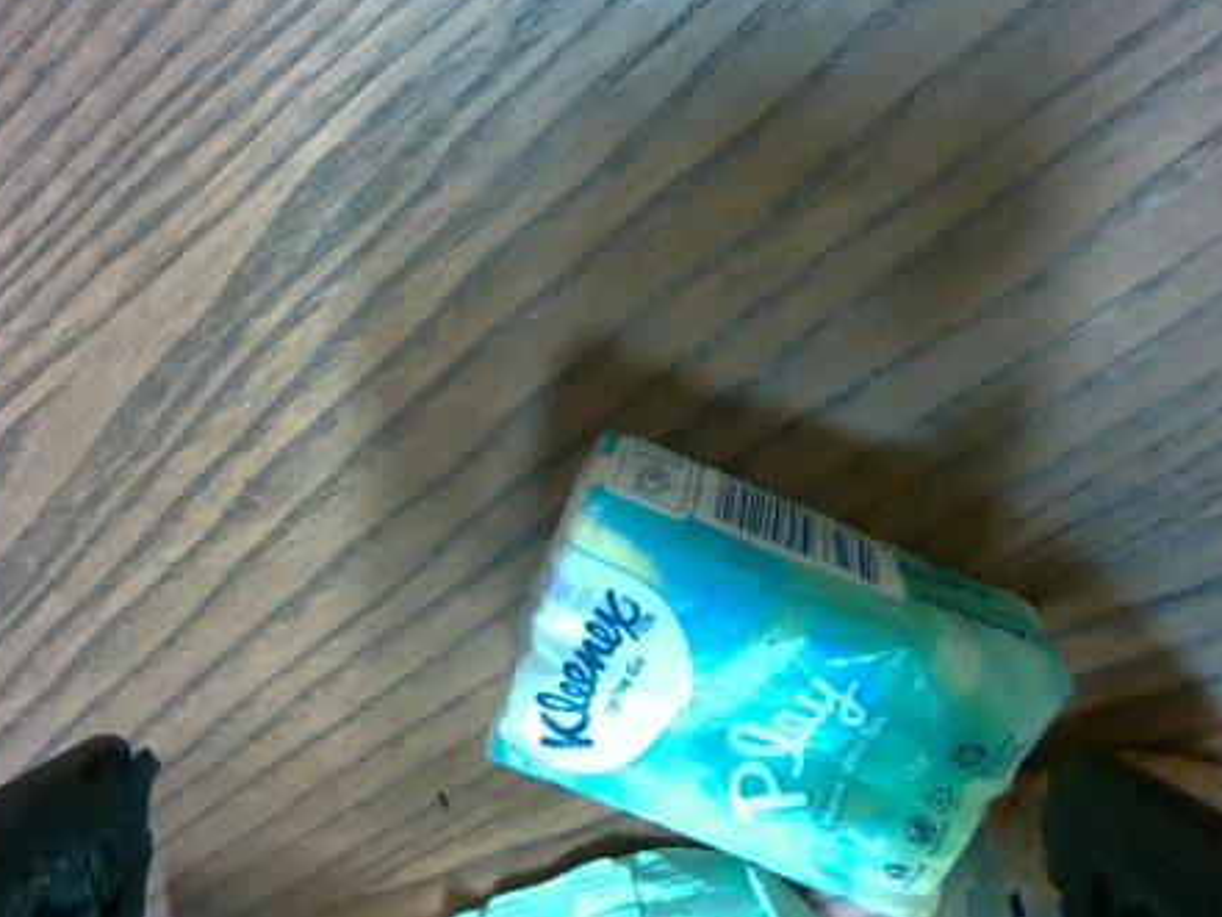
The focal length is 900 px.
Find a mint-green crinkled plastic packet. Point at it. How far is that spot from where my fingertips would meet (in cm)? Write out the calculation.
Where the fingertips would meet: pixel (616, 789), depth: about 9.5 cm
Mint-green crinkled plastic packet: pixel (782, 688), depth: about 12.7 cm
Forward = object depth - fingertip depth = 12.7 - 9.5 = 3.2 cm
Right of the fingertips: about 2.3 cm
Down from the fingertips: about -0.2 cm
Distance = sqrt(forward^2 + right^2 + down^2) = sqrt(3.2^2 + 2.3^2 + (-0.2)^2) = 3.9 cm
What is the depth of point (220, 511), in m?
0.164
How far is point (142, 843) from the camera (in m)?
0.097
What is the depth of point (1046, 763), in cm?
15.6
